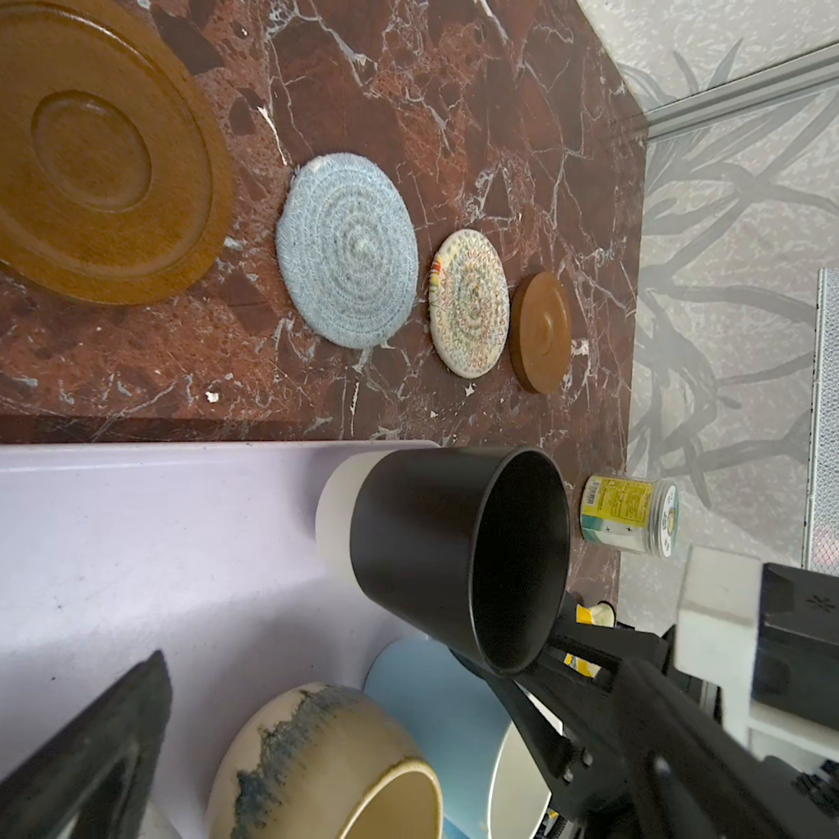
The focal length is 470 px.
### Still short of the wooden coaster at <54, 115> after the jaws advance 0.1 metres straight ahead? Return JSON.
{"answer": true}

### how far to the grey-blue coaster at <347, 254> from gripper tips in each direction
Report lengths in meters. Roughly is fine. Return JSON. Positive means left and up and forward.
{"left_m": 0.02, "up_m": 0.04, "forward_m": 0.23}

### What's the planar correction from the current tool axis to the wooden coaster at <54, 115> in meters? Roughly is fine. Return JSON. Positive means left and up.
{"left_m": 0.12, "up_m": 0.10}

